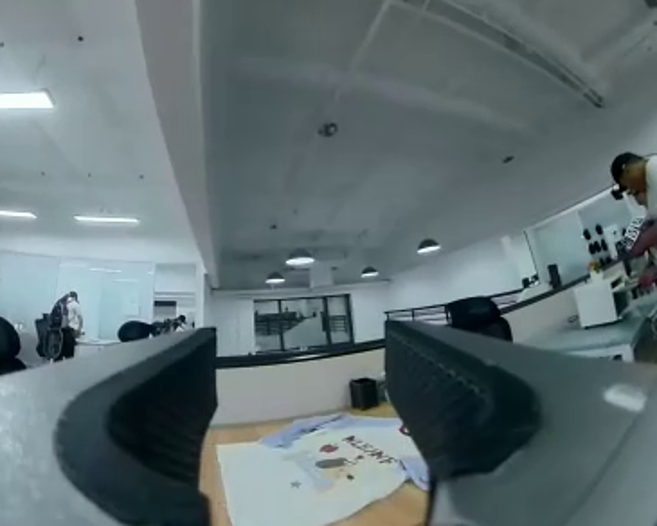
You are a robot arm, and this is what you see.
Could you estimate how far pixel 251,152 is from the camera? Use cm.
352.2 cm
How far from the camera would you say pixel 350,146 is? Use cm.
373.8 cm
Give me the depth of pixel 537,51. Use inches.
81.6 in
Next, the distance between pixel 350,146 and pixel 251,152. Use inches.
57.6 in
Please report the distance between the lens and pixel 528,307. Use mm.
1890 mm
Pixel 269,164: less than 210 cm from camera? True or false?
false
